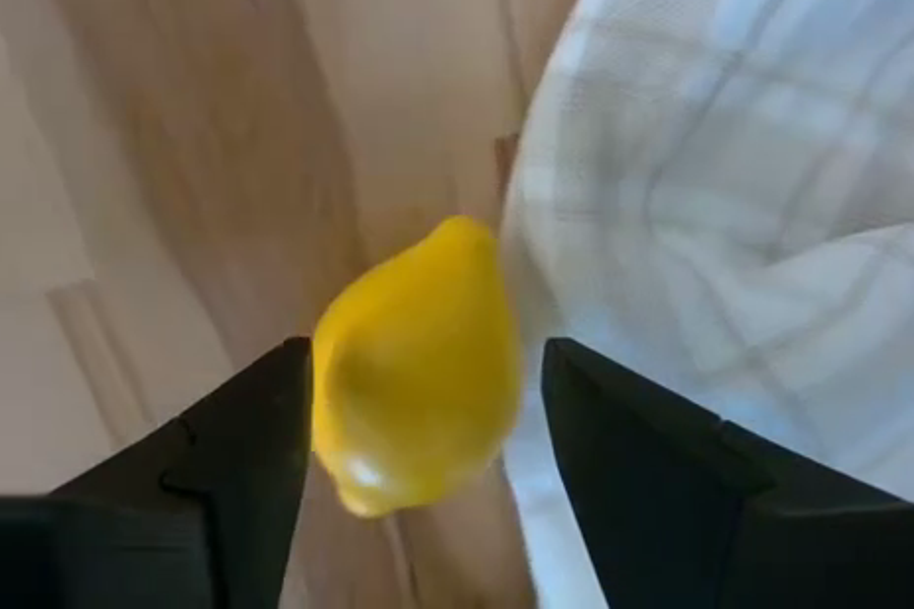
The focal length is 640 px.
(1) Which direction of camera yaw, right or left, would take the checked cloth at pixel (773, 196) farther from the middle of the image?
Solution: left
(2) Would a gripper nudging the checked cloth at pixel (773, 196) straight to the image's closest side edge push it left or right?
Solution: right
